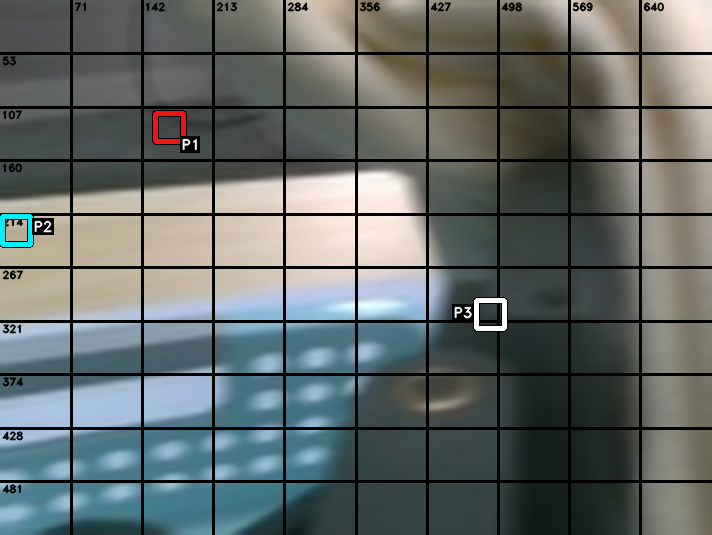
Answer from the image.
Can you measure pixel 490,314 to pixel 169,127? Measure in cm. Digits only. 150.6
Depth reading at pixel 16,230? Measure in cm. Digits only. 49.1
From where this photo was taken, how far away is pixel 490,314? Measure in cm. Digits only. 7.6
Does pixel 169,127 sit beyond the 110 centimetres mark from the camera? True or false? True.
